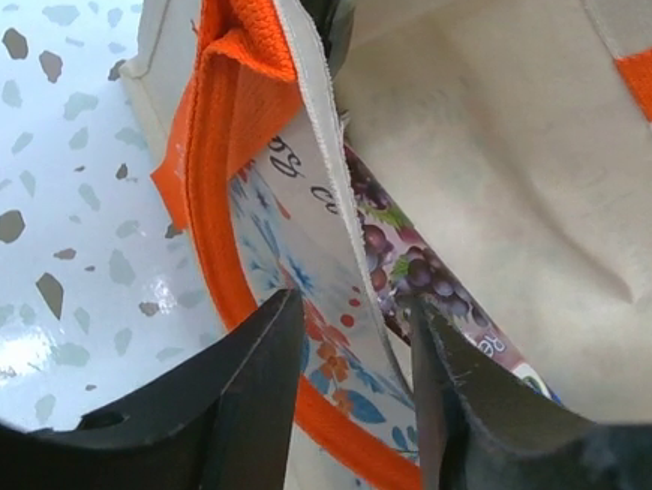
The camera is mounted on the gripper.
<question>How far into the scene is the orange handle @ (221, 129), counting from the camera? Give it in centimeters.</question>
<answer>Estimated at 16.3 centimeters.</answer>
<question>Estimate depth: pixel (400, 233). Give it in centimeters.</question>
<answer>It's 32.5 centimeters away.</answer>
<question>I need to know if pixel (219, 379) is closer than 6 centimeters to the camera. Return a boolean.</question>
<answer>False</answer>
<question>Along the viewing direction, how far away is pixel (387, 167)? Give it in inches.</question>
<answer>That's 14.7 inches.</answer>
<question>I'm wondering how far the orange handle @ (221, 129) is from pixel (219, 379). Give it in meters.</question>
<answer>roughly 0.090 meters</answer>
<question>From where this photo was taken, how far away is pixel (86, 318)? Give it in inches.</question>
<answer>13.9 inches, roughly.</answer>
